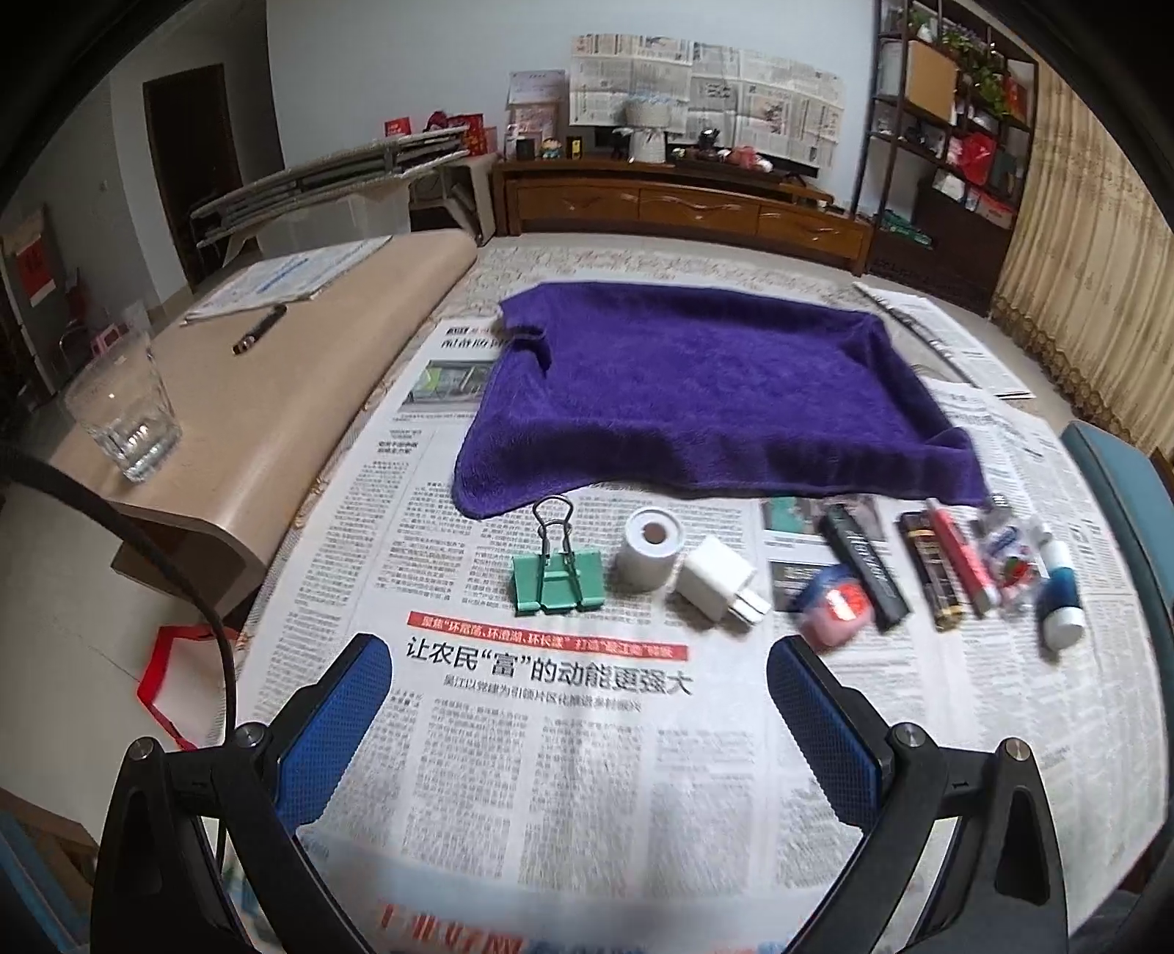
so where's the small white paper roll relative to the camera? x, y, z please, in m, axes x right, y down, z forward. [0.035, 0.011, 0.210]
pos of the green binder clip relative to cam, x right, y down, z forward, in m [-0.007, 0.033, 0.213]
